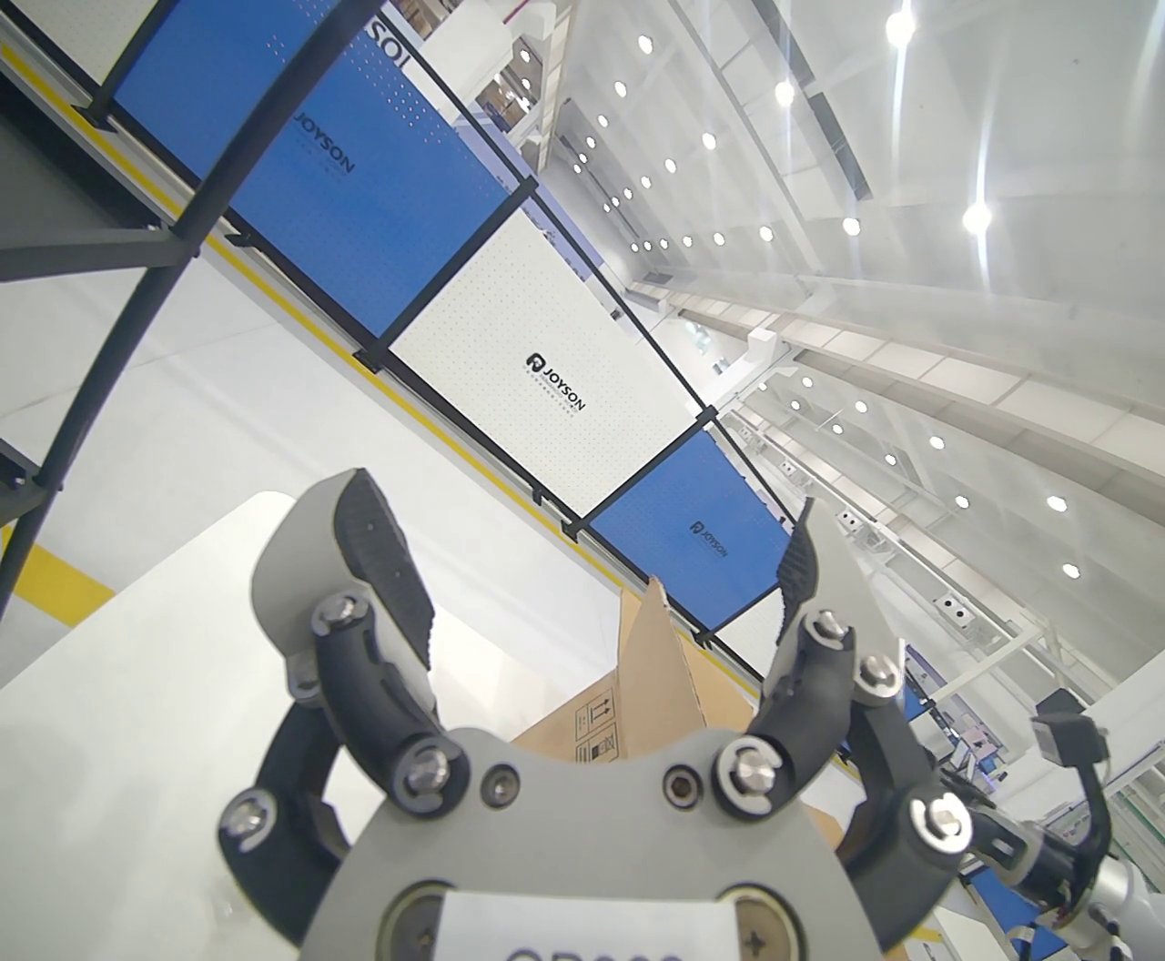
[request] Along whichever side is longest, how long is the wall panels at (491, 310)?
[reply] It comes to about 1.42 m.
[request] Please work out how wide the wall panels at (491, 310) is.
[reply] 0.91 m wide.
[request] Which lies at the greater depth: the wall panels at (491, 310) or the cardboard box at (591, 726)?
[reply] The wall panels, it's more distant.
